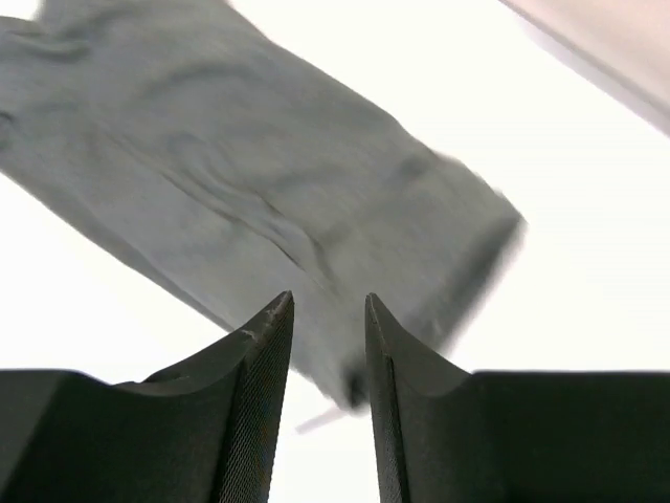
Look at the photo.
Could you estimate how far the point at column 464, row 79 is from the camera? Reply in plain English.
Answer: Around 37.4cm.
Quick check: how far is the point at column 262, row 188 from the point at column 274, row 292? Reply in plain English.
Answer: About 9.8cm.
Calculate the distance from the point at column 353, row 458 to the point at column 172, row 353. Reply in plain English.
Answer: It comes to 18.0cm.
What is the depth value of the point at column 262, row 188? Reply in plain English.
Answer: Looks like 37.1cm.
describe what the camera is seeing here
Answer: A piece of grey fabric lies creased on a bright white surface, with two black gripper fingers in the foreground.
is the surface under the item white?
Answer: yes, it's white
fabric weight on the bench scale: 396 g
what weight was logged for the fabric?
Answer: 396 g
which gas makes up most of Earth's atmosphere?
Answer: nitrogen
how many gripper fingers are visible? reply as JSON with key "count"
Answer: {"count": 2}
